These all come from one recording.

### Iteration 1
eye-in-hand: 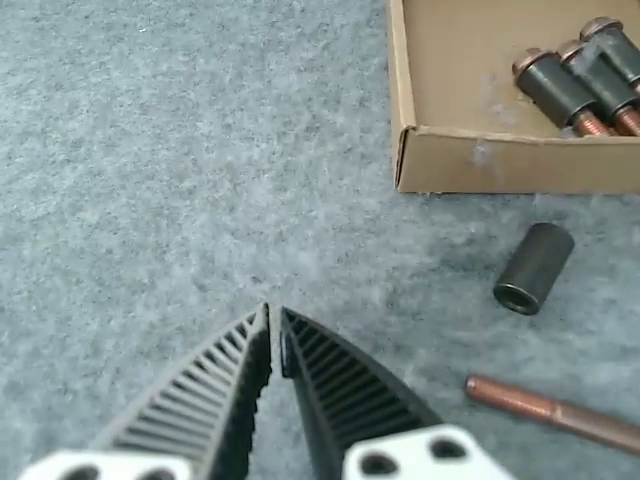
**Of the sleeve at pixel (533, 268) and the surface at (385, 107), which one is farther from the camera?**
The surface at (385, 107).

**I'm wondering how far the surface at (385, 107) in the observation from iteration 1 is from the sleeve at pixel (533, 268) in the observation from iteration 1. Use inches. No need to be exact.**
~4 in.


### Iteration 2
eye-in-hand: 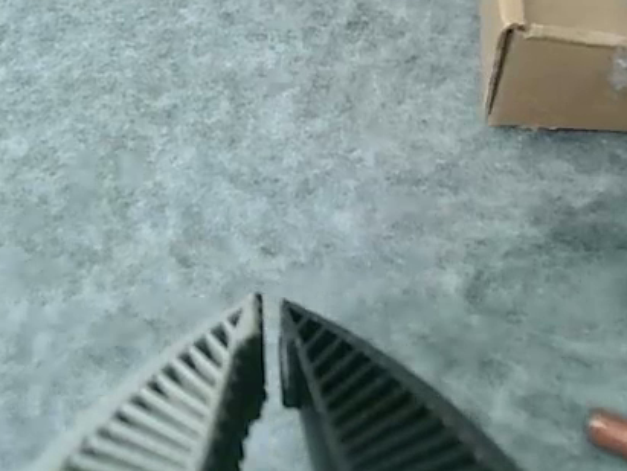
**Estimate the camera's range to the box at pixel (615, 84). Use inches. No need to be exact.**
~7 in.

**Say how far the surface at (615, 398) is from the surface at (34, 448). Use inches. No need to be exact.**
~5 in.

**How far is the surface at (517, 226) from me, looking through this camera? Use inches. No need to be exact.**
~7 in.


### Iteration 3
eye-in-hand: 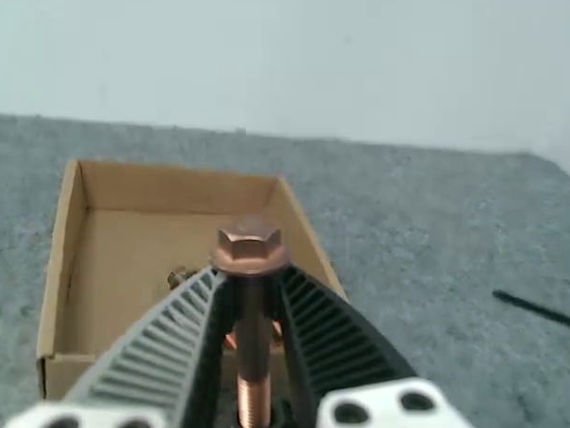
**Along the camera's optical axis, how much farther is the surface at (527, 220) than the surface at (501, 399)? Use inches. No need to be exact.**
~9 in.

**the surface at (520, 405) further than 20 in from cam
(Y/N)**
N.

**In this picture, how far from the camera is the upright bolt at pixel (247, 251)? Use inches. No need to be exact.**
~4 in.


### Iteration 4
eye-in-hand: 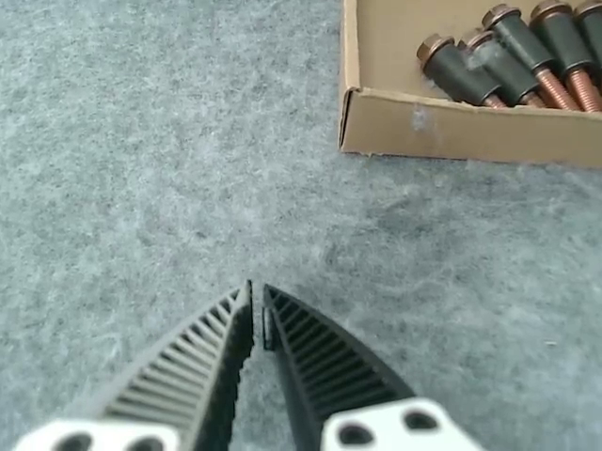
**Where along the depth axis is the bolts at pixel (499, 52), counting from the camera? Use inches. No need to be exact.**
~8 in.

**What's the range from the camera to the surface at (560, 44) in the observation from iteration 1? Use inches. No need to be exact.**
~9 in.

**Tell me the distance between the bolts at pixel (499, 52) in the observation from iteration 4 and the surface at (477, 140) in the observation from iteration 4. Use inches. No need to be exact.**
~2 in.

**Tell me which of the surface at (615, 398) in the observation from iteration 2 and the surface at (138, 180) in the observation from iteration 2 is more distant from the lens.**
The surface at (138, 180) in the observation from iteration 2.

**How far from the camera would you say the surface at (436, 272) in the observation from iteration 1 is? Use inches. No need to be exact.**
~7 in.

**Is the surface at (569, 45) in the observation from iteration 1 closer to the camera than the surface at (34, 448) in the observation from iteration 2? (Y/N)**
N.

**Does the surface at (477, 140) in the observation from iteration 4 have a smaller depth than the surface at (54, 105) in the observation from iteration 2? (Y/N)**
Y.

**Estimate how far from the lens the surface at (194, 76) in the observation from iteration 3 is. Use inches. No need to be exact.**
~16 in.

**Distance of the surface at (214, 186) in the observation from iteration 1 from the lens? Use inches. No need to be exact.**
~8 in.

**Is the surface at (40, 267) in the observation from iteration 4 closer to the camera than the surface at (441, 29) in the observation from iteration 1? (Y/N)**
Y.

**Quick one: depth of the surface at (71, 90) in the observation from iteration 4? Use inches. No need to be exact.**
~8 in.

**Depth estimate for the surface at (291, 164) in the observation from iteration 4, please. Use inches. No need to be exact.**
~8 in.

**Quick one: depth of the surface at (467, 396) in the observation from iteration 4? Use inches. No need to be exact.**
~6 in.

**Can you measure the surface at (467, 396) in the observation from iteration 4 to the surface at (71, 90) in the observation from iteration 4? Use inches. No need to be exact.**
~9 in.

